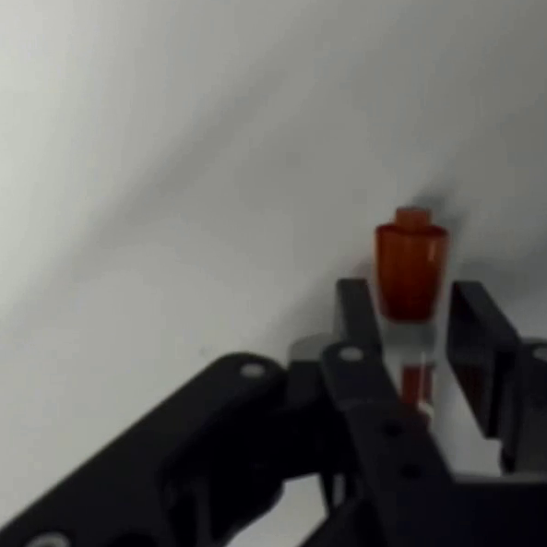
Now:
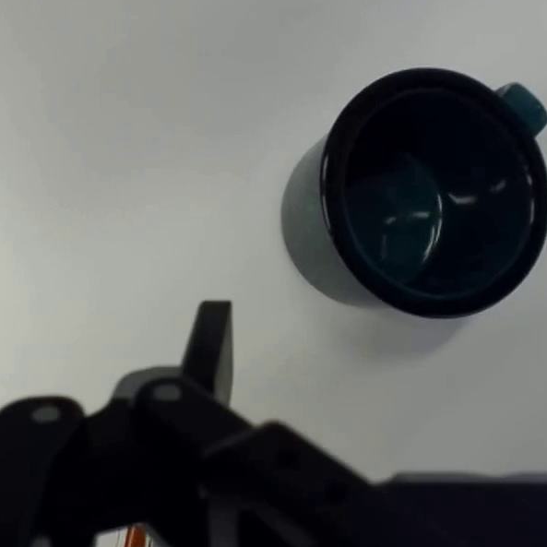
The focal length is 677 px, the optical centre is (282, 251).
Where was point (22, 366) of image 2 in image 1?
[135, 118]
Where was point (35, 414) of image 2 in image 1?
on the gripper
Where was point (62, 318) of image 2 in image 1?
[183, 18]
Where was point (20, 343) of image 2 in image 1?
[121, 76]
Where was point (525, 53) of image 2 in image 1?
out of view
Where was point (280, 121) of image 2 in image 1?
out of view
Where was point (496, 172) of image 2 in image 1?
out of view
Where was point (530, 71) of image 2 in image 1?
out of view
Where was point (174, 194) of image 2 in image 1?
out of view
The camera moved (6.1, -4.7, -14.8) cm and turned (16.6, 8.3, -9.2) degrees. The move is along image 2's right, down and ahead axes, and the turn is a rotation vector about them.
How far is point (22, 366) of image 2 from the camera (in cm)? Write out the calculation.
Match in image 1: (135, 118)
Lens distortion: small
Corrected for the turn = (135, 118) rotated by (-16.6, -8.3, 9.2) degrees = (40, 284)
Shift in y = 284 − 366 = -82 px
Pixels from centre = 284 − 251 = 33 px
Depth = (focal length × move down − pixels from centre × move ahead) / shift = (677 × (-4.7) − 33 × (-14.8)) / (-82) = (-3181.9 − (-488.4)) / (-82) = -2693.5 / (-82) = 32.8 cm
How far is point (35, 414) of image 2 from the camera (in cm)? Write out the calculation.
Match in image 1: it moves with the camera, so can't triangulate
Estimated depth ≈ 10.5 cm
